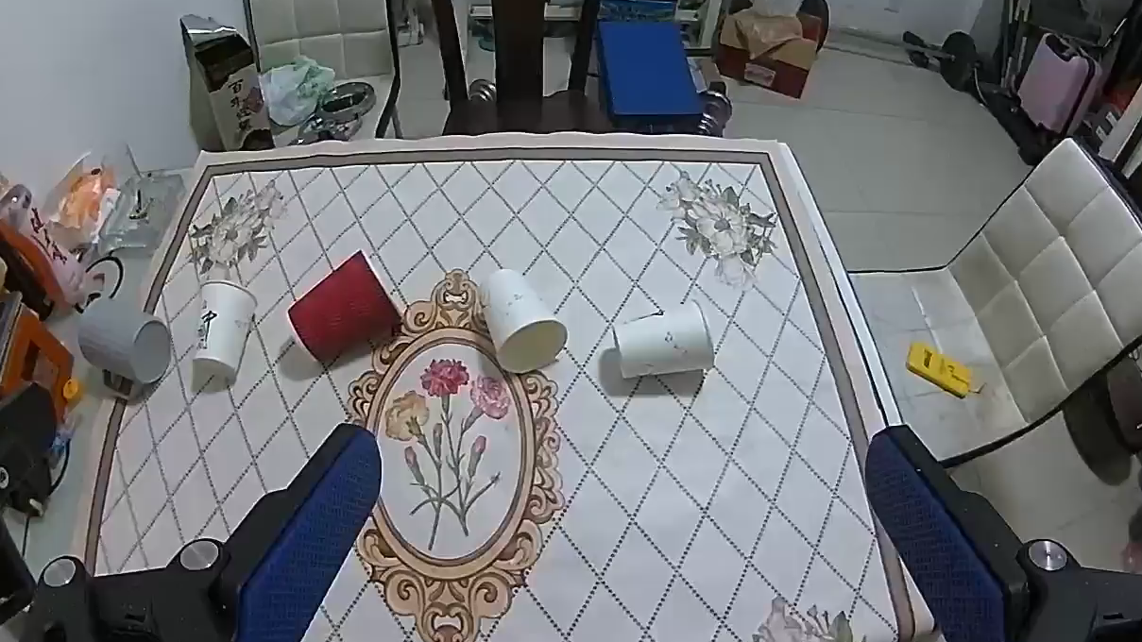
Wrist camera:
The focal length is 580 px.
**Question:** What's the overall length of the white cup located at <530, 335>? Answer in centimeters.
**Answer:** 10.0 centimeters

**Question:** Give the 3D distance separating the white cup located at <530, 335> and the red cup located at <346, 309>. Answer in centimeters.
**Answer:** 18.6 centimeters

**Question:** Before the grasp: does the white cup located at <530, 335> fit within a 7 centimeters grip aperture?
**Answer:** yes

